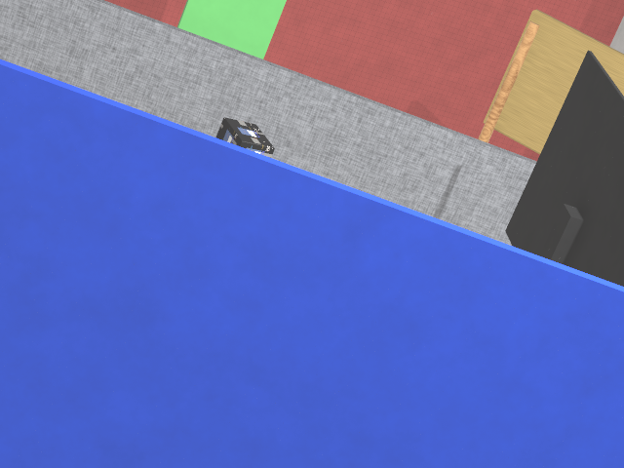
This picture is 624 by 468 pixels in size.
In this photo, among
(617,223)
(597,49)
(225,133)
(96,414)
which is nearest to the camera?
(96,414)

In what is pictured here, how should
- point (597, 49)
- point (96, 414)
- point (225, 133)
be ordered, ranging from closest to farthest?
1. point (96, 414)
2. point (225, 133)
3. point (597, 49)

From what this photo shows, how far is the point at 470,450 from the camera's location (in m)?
2.811

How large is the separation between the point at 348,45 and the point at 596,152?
2945mm

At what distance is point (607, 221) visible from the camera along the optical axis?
3.236 metres

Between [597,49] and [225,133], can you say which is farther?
[597,49]

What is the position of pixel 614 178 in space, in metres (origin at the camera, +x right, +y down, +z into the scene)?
(0.496, -0.090, 3.263)

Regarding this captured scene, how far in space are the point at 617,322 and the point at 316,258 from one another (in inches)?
16.72

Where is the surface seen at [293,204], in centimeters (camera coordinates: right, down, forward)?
(-2.4, -4.0, 267.3)

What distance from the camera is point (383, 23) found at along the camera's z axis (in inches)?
246.38

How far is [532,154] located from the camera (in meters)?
6.609

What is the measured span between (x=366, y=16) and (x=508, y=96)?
1268mm

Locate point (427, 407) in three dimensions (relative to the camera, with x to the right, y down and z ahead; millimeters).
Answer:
(162, 242, 2786)

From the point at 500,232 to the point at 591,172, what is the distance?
76.0 cm

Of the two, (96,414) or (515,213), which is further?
(515,213)

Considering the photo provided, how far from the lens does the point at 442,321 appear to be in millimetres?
2737

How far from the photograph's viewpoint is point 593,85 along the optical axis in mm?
3483

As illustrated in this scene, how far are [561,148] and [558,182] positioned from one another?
2.85 inches

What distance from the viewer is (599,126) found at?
3398 millimetres

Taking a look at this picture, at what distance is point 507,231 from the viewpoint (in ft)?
12.065

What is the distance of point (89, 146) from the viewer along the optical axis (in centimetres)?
264.3

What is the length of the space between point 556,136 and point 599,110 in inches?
6.90

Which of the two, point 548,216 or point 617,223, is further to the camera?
point 548,216
